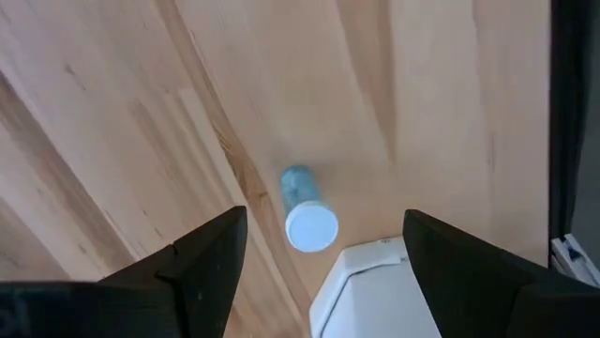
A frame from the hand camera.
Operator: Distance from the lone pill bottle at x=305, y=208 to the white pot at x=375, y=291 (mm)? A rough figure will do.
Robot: ~96 mm
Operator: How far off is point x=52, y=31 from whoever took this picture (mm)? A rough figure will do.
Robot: ~159 mm
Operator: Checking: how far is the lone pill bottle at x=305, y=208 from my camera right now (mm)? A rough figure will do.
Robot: ~156 mm
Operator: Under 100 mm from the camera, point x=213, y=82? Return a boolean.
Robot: false
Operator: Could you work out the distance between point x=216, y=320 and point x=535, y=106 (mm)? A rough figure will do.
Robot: ~261 mm
